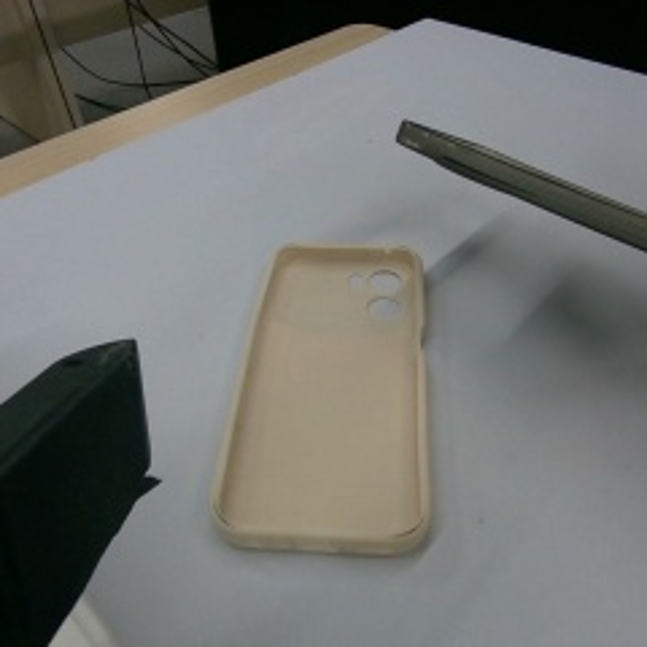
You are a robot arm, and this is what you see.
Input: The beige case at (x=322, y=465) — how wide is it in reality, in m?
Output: Looks like 0.083 m.
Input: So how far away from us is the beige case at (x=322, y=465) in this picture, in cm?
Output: Maybe 23.6 cm.
